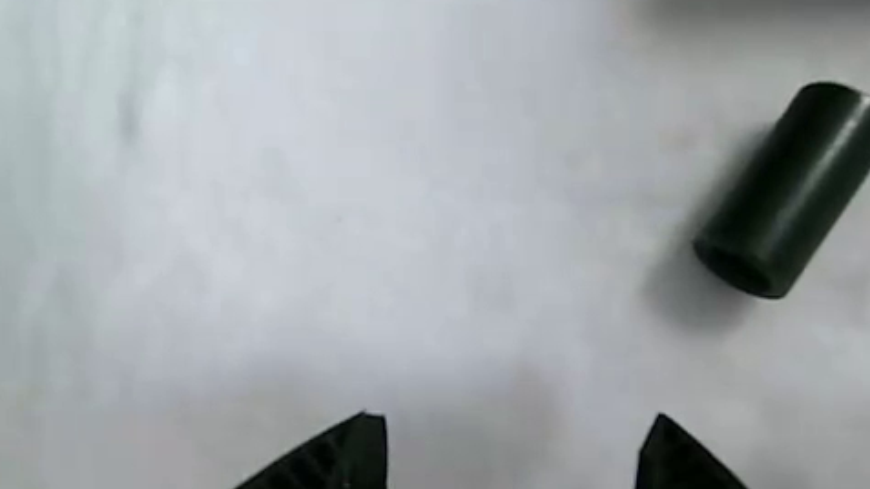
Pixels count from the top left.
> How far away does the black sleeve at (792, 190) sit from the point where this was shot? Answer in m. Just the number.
0.136
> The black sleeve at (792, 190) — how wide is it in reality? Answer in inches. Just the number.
0.7
